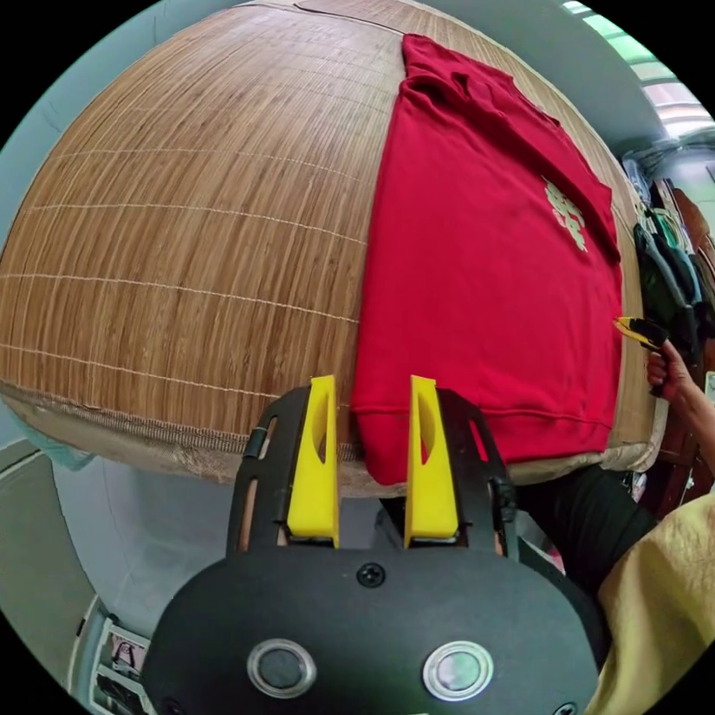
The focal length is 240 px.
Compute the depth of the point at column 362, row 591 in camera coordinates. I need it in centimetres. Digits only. 3.8
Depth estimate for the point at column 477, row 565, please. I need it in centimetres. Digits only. 4.0
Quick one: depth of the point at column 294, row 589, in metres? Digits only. 0.038
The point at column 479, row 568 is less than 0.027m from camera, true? no
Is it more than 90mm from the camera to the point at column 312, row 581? no
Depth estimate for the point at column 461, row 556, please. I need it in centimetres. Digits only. 4.3
